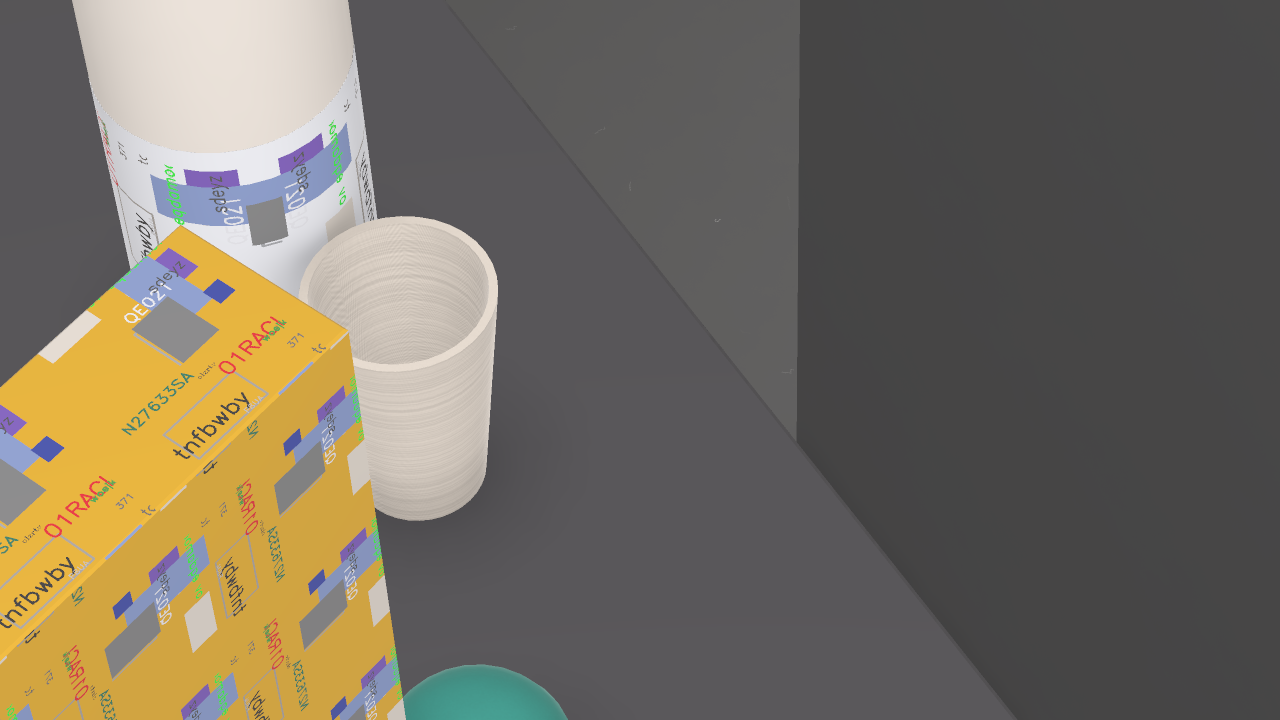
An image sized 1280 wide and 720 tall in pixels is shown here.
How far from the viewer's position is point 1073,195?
5.943ft

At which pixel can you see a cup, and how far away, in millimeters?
(411,318), 1273 millimeters

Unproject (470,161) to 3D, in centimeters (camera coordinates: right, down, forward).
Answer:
(-6.4, -7.5, 138.7)

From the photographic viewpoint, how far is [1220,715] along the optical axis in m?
1.930

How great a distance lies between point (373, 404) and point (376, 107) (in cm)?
21.5

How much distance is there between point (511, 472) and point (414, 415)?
80 mm

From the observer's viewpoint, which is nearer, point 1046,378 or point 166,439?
point 166,439

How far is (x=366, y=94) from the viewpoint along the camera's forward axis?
140.9 cm

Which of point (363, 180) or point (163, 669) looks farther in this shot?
point (363, 180)

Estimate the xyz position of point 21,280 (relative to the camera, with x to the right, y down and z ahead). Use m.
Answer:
(-0.229, -0.029, 1.357)

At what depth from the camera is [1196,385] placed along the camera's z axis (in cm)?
178.3

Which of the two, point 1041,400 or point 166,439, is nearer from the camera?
point 166,439

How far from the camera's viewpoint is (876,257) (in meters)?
2.075

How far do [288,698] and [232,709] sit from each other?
28mm

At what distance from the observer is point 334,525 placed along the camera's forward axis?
1.003 m

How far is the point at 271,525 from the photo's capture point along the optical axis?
0.973 m

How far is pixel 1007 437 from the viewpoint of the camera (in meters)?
2.021

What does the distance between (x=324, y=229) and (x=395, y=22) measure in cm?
21.5
